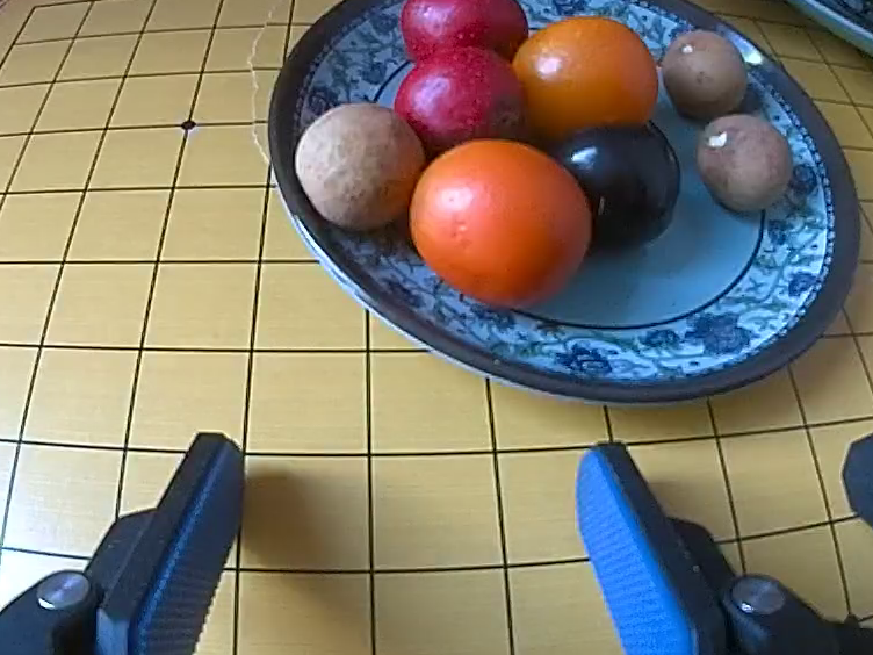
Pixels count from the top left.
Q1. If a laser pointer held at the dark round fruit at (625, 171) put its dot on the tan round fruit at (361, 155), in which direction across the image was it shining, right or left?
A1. Left.

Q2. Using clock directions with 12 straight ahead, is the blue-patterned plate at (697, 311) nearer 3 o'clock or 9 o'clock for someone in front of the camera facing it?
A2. 9 o'clock.

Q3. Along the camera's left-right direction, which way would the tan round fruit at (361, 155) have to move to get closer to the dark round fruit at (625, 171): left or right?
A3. Right.

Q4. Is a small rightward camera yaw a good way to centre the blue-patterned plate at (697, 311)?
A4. Yes.

